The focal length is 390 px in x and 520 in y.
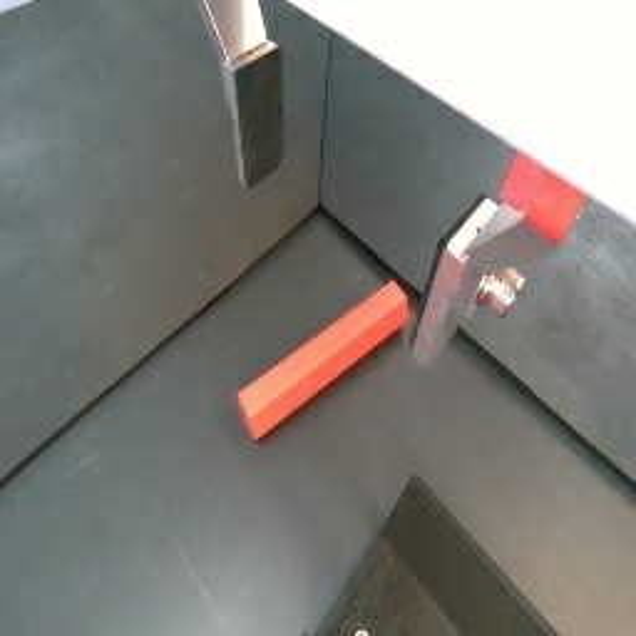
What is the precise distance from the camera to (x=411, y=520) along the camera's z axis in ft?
0.82

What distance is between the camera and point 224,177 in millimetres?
353

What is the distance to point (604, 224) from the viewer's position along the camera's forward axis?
0.937ft

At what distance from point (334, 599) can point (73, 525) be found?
0.18 meters

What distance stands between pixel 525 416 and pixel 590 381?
0.05m

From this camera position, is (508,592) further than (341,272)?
No

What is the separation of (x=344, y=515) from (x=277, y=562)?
0.05 metres

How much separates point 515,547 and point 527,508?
1.00 inches

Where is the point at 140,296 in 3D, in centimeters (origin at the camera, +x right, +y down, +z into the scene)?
(-14.1, -1.5, 32.0)

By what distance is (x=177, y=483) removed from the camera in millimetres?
284

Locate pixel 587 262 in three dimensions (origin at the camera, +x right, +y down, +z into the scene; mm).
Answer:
(209, -33, 290)

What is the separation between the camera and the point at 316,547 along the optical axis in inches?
10.38

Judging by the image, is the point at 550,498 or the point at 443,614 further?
the point at 550,498

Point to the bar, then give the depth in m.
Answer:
(326, 361), 0.299 m

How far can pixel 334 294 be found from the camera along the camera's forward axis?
1.197 feet

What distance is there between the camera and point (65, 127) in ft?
0.95

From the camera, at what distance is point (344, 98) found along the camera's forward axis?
39.5 centimetres
